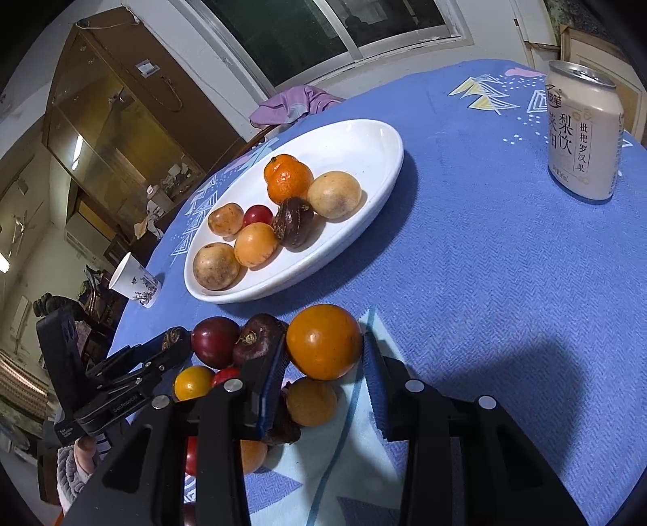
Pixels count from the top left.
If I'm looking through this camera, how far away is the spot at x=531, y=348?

3.4 inches

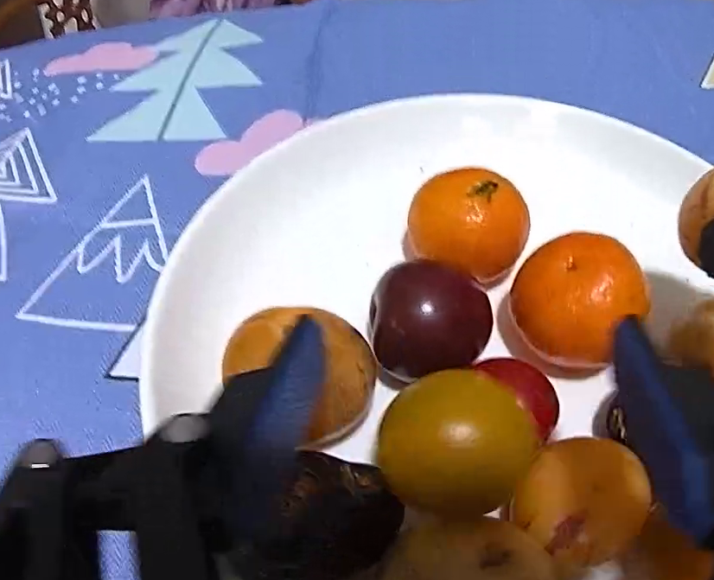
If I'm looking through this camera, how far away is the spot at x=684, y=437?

2.8 inches

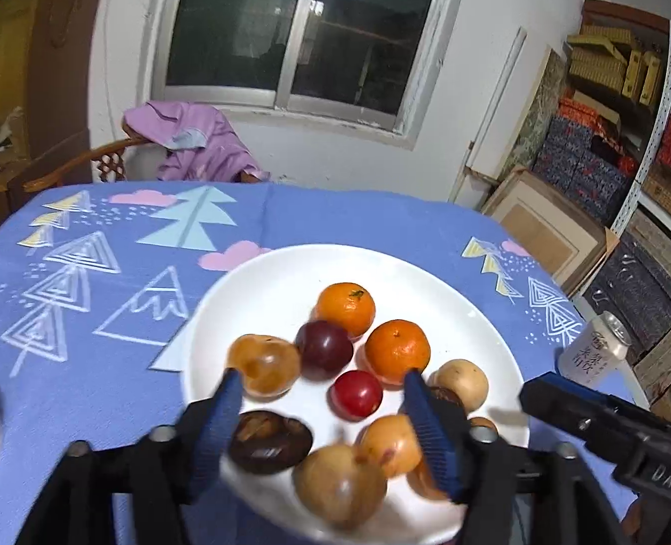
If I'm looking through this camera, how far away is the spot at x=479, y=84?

42.7 inches

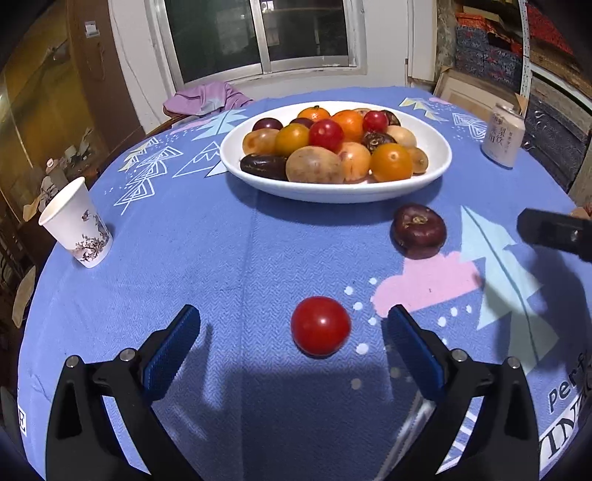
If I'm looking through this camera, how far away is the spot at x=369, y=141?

7.9 inches

